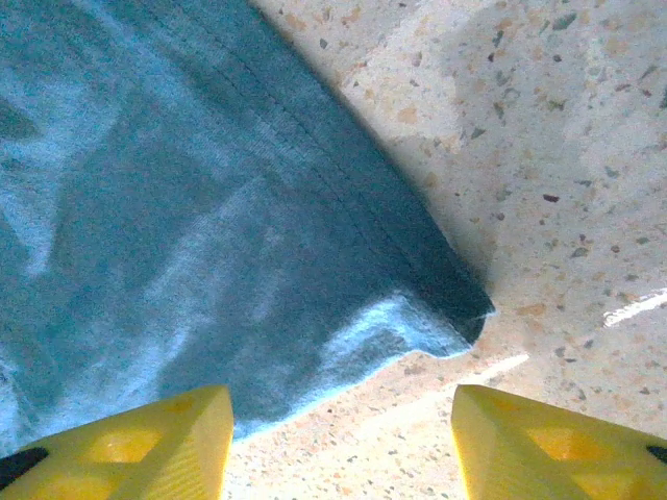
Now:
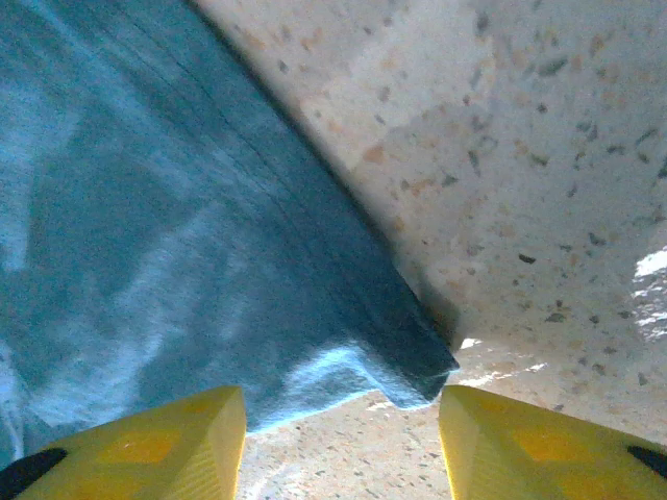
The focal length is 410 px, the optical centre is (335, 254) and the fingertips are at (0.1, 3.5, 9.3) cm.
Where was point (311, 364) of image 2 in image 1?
[350, 328]
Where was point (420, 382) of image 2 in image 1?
[462, 324]
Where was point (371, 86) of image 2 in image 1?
[405, 54]
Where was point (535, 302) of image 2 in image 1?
[560, 239]
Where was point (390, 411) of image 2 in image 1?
[425, 377]
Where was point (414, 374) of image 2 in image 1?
[456, 316]
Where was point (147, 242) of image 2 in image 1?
[181, 227]
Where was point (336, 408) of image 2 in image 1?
[370, 381]
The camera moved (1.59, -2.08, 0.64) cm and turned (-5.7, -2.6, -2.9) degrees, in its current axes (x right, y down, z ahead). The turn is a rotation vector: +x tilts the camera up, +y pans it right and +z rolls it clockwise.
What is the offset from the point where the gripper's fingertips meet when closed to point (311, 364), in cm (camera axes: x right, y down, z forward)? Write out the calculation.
In image 1: (350, 328)
Lens distortion: small
Corrected for the turn = (350, 328) rotated by (5.7, 2.6, 2.9) degrees = (366, 288)
Disparity in y = 288 - 364 = -76 px
Pixels from centre = 288 - 254 = 34 px
Depth = (focal length * move down - pixels from centre * move ahead) / disparity = (410 * (-2.08) - 34 * 0.64) / (-76) = (-852.8 - 21.76) / (-76) = -874.56 / (-76) = 11.5 cm
Right of the camera = (x - centre x) * depth / focal length = (311 - 335) * 11.5 / 410 = -0.7 cm
Down from the camera = (y - centre y) * depth / focal length = (364 - 254) * 11.5 / 410 = 3.1 cm
Offset = (right, down, depth) - fingertips = (-0.7, 3.1, 11.5) - (0.1, 3.5, 9.3) = (-0.8, -0.4, 2.2) cm
Between the fingers? no
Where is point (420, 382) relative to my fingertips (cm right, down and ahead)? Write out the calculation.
In image 1: (462, 324)
Lens distortion: small
Corrected for the turn = (462, 324) rotated by (5.7, 2.6, 2.9) degrees = (478, 290)
Disparity in y = 290 - 382 = -92 px
Pixels from centre = 290 - 254 = 36 px
Depth = (focal length * move down - pixels from centre * move ahead) / disparity = (410 * (-2.08) - 36 * 0.64) / (-92) = (-852.8 - 23.04) / (-92) = -875.84 / (-92) = 9.5 cm
Right of the camera = (x - centre x) * depth / focal length = (420 - 335) * 9.5 / 410 = 2.0 cm
Down from the camera = (y - centre y) * depth / focal length = (382 - 254) * 9.5 / 410 = 3.0 cm
Offset = (right, down, depth) - fingertips = (2.0, 3.0, 9.5) - (0.1, 3.5, 9.3) = (1.9, -0.5, 0.2) cm
Between the fingers? yes
